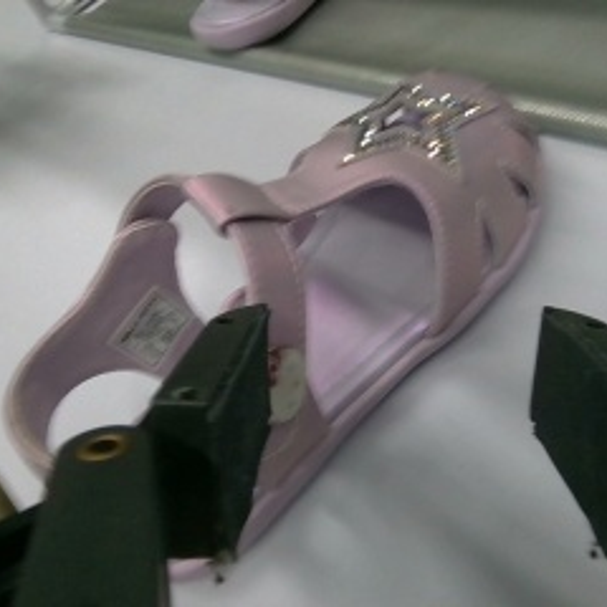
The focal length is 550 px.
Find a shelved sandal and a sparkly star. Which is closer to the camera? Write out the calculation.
Shelved sandal: at (380, 239), depth ≈ 19.5 cm
Sparkly star: at (413, 120), depth ≈ 15.8 cm
Depths: 15.8 < 19.5
Closer to the camera: sparkly star
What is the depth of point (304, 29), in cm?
29.3
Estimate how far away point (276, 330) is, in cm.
9.7
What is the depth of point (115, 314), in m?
0.138
